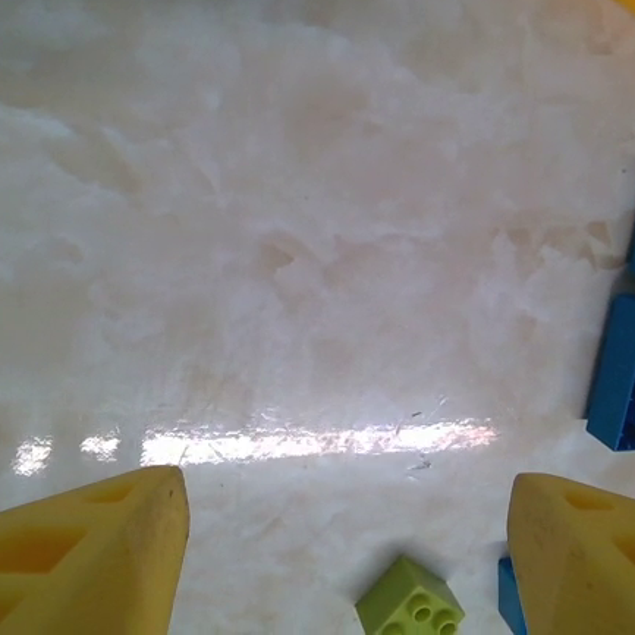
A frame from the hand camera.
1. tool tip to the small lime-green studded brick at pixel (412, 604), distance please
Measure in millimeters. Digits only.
171
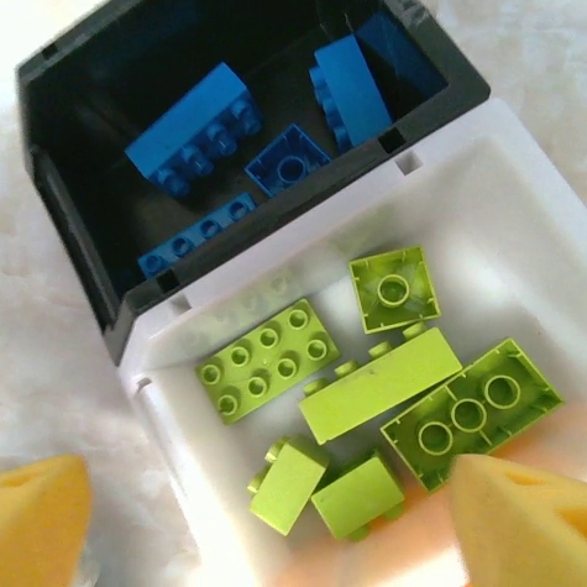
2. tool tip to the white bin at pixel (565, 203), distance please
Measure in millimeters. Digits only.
121
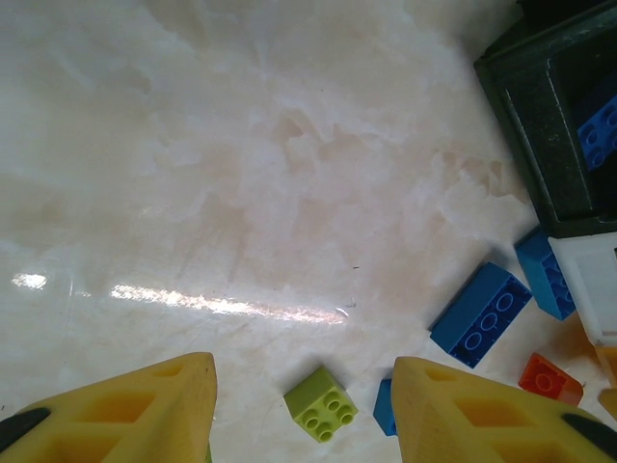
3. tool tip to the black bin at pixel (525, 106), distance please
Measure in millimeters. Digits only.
166
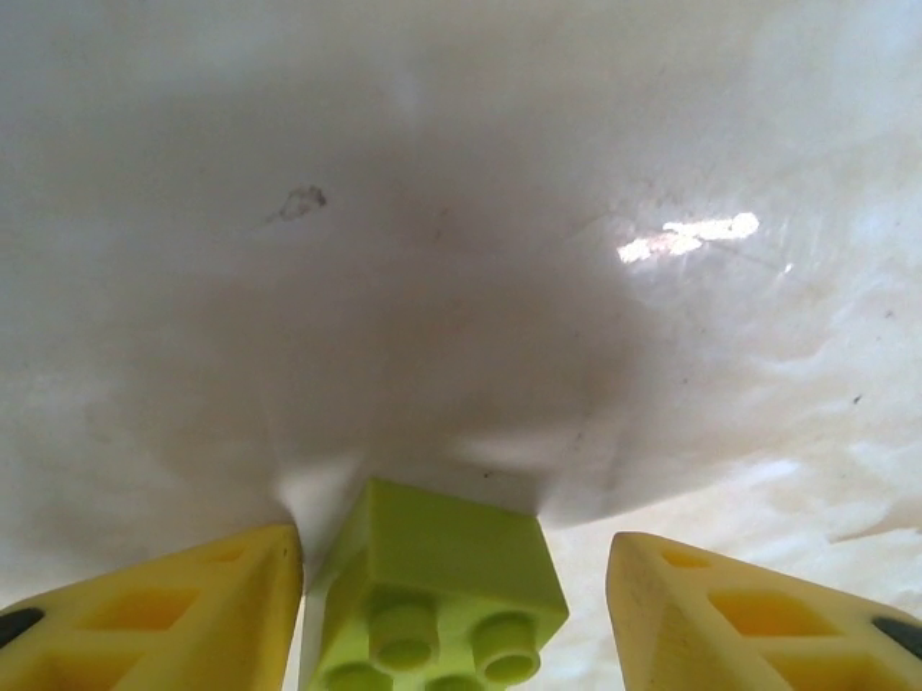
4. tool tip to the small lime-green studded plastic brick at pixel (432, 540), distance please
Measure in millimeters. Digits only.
12
